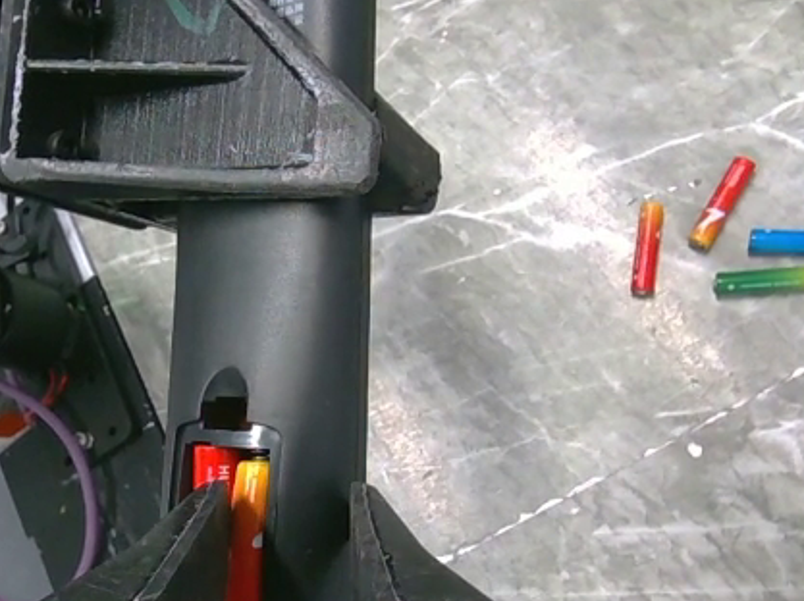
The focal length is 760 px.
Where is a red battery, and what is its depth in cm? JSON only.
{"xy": [710, 226], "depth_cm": 34.9}
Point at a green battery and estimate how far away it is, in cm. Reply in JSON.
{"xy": [752, 284], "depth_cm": 34.1}
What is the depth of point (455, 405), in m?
0.401
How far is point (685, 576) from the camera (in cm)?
34.7
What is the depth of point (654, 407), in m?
0.360
